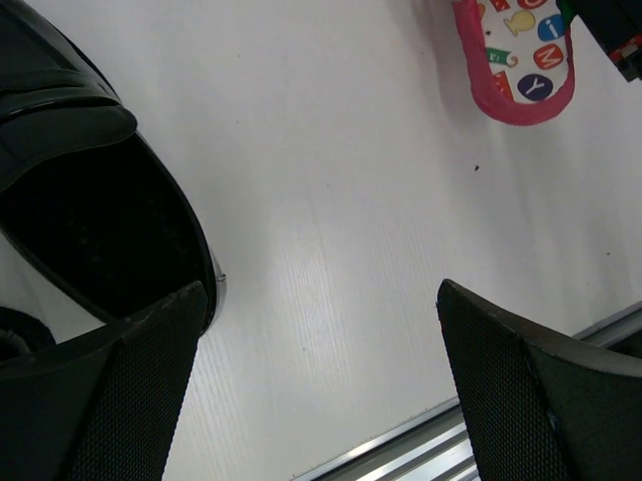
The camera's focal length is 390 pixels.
Check whether the black dress shoe at pixel (94, 210) sits less than 70 millimetres away from the jaw tips.
No
